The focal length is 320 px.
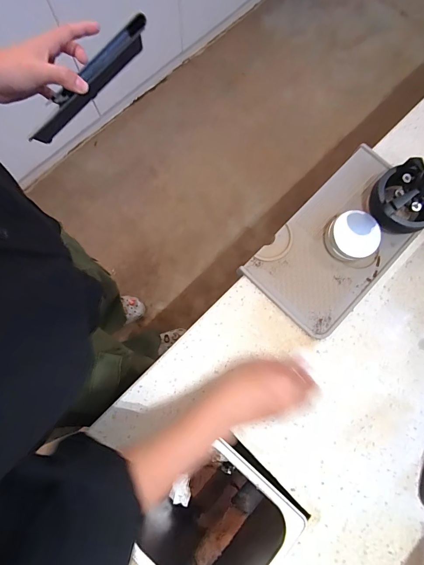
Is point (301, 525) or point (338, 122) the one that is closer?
point (301, 525)

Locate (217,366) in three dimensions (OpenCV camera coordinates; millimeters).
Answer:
(6, 108, 413)

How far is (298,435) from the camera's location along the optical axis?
0.400m

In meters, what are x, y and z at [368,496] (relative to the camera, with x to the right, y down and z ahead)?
(0.187, 0.256, 0.387)

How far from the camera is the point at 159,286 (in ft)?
4.014

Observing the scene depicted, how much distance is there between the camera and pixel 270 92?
1.408 m

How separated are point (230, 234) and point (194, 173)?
28.6cm

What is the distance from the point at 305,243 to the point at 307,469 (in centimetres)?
28.5

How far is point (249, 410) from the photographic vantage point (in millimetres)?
342

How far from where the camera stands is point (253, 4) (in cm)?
143.8

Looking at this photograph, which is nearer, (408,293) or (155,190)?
(408,293)

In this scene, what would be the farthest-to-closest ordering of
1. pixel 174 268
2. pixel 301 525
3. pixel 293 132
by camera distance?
pixel 293 132 > pixel 174 268 > pixel 301 525

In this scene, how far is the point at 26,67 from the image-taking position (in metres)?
0.334

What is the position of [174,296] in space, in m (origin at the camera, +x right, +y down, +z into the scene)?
(-0.140, 0.052, 1.212)

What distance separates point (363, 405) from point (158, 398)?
258 mm

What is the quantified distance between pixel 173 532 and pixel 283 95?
5.326ft

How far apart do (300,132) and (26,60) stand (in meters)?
1.248

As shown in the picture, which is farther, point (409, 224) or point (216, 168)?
point (216, 168)

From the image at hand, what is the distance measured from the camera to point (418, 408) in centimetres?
40.7

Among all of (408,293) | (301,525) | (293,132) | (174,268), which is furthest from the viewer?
(293,132)

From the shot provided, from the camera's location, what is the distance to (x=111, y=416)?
0.395 meters

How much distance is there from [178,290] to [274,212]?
48.3cm

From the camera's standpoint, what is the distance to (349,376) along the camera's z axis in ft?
1.353
